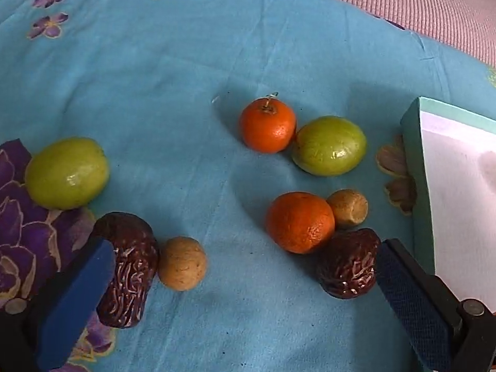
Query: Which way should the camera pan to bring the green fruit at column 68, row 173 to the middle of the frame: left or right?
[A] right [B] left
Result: [B]
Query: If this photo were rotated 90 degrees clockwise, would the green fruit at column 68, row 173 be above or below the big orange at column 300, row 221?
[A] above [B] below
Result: [A]
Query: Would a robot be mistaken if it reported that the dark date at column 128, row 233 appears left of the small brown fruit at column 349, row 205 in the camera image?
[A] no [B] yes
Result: [A]
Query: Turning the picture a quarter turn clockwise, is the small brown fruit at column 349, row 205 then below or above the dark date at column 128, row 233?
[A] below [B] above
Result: [A]
